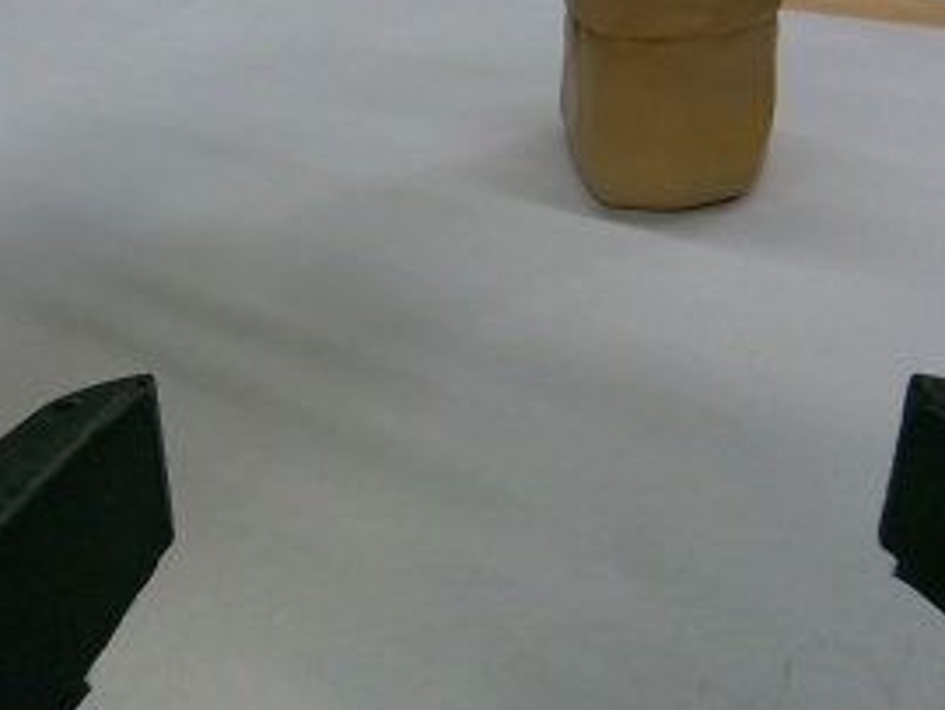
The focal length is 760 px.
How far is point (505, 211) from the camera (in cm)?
26.8
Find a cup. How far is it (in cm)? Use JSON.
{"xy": [670, 96], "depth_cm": 22.9}
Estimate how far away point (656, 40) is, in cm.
22.0
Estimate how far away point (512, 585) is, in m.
0.167
